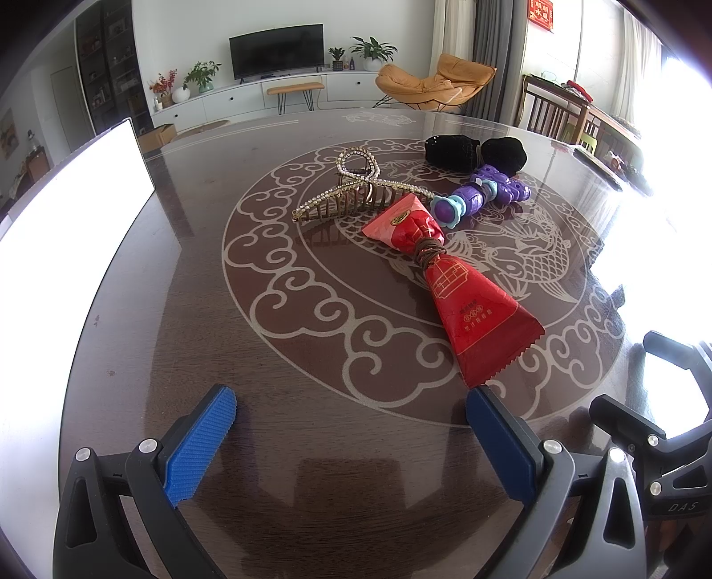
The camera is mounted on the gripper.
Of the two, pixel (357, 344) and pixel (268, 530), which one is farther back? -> pixel (357, 344)
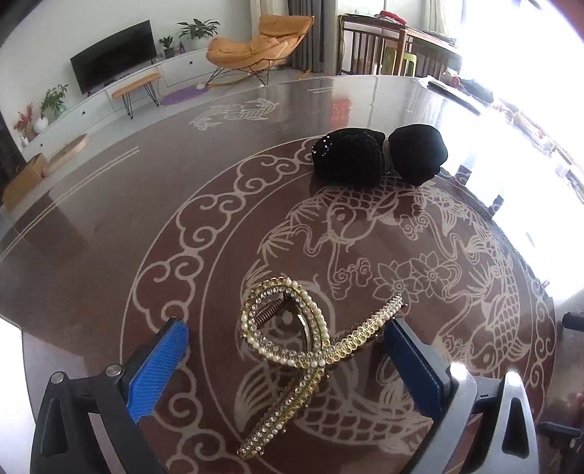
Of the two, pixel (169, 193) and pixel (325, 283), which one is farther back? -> pixel (169, 193)
